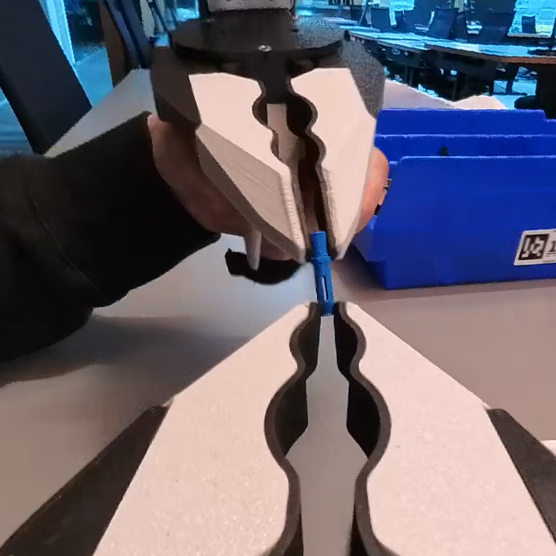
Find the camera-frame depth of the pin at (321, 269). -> approx. 15.3 centimeters
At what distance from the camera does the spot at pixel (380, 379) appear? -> approx. 9.9 centimeters
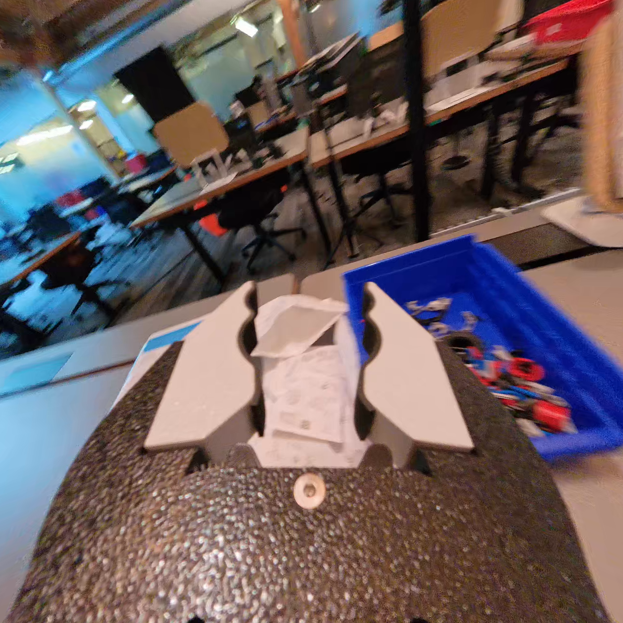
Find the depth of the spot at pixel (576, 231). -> approx. 46.3 centimeters
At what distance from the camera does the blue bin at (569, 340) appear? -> approx. 25.9 centimeters
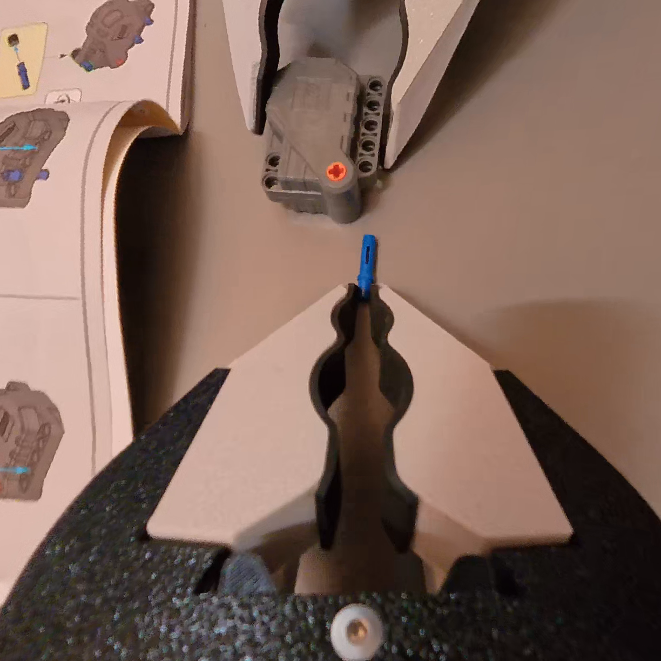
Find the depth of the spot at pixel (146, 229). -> approx. 17.7 centimeters
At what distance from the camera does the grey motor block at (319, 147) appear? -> approx. 14.5 centimeters
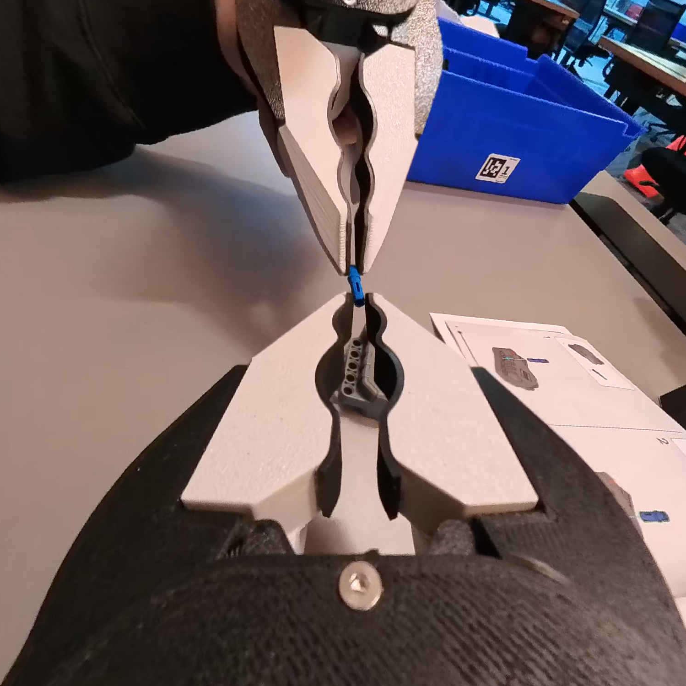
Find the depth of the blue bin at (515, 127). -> approx. 33.6 centimeters
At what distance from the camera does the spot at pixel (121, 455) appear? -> approx. 16.3 centimeters
